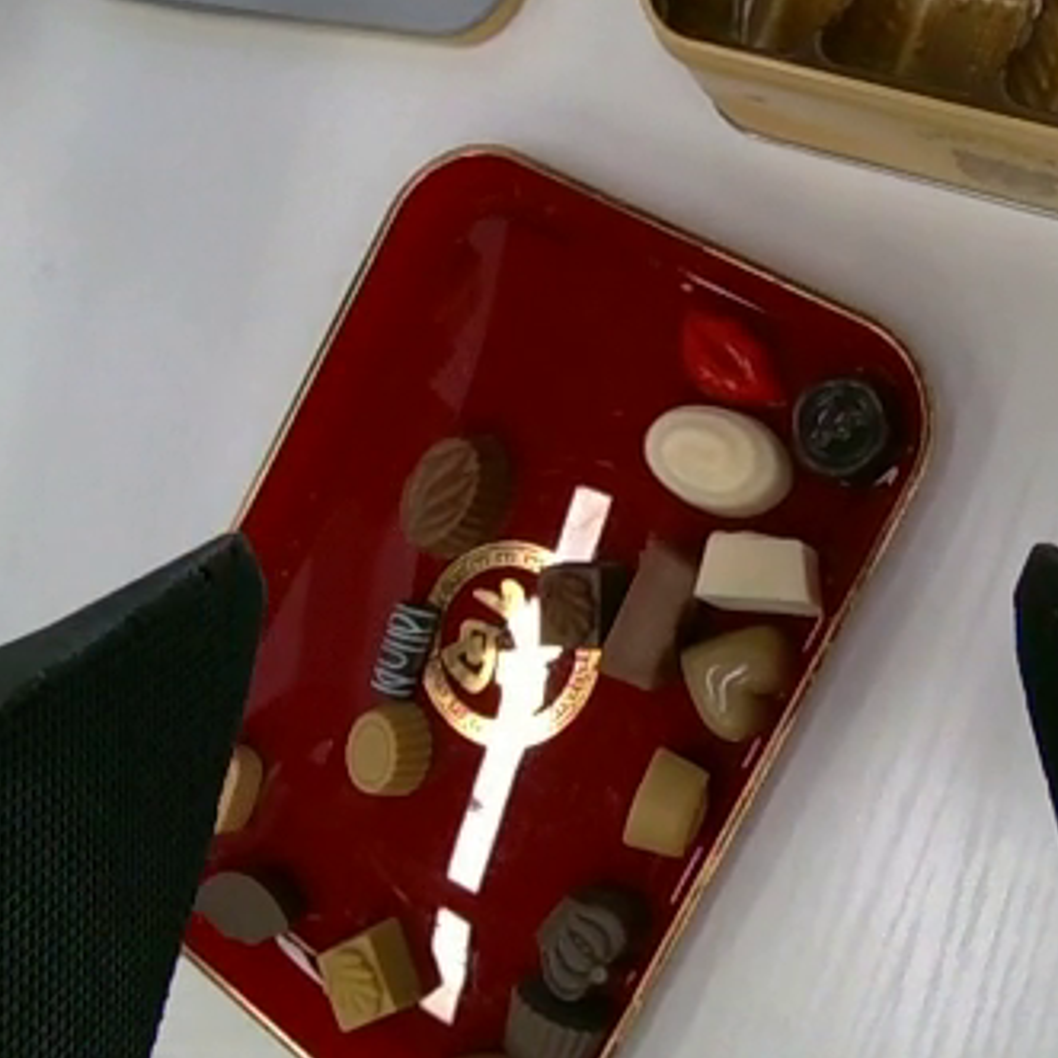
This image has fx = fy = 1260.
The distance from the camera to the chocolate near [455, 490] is 34 cm.
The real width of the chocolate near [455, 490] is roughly 3 cm.
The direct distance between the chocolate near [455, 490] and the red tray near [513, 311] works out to 5 cm.
